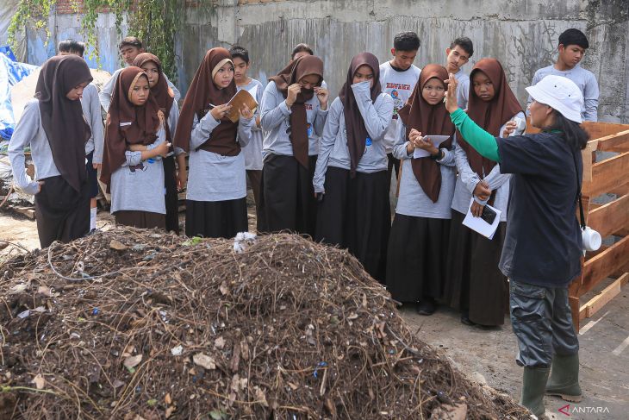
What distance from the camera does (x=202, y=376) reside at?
9.59ft

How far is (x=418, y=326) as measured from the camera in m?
5.32

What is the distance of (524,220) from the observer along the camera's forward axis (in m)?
3.77

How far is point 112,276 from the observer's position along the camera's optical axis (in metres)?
3.62

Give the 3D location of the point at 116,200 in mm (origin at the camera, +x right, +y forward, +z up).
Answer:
(-1558, 5402, 75)

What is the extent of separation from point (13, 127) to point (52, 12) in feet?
16.6

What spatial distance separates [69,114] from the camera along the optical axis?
5.12 metres

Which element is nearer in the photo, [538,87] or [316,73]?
[538,87]

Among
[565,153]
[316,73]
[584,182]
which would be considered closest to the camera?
[565,153]

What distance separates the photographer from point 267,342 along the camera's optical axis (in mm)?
3070

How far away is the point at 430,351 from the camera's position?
3.44 meters

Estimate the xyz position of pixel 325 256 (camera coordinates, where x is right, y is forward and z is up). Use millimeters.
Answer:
(56, 3562, -242)

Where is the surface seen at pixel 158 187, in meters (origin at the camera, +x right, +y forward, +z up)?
(-1.24, 5.48, 0.18)

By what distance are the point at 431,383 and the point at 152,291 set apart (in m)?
1.41

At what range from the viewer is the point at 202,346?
3.01m

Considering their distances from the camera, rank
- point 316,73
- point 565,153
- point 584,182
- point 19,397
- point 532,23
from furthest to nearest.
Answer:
point 532,23 > point 316,73 > point 584,182 > point 565,153 > point 19,397

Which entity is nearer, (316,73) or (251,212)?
(316,73)

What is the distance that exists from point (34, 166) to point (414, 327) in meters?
3.17

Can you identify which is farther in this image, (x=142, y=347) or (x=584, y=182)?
(x=584, y=182)

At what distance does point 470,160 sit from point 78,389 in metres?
3.33

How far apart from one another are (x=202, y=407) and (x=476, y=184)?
288cm

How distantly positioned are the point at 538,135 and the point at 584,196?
134 cm

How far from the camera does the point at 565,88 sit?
3594 millimetres
